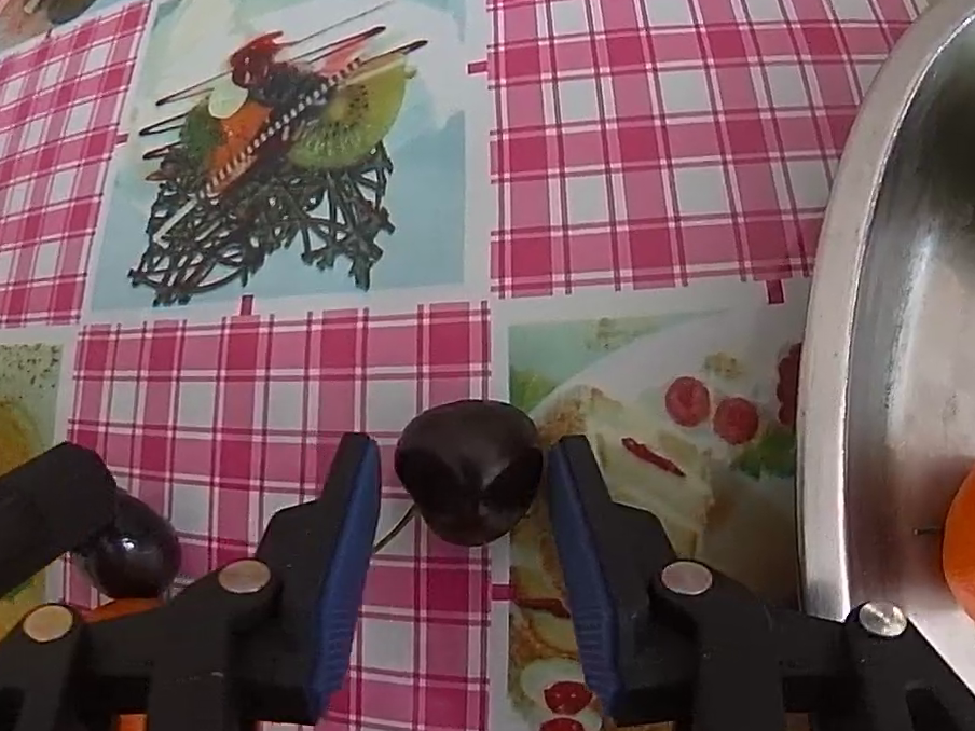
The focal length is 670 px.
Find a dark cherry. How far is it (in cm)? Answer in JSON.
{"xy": [471, 459], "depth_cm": 11.5}
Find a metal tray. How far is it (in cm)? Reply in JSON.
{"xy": [957, 333], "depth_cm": 11.4}
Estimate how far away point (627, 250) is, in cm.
14.1
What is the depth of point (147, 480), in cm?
15.2
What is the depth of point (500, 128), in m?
0.159
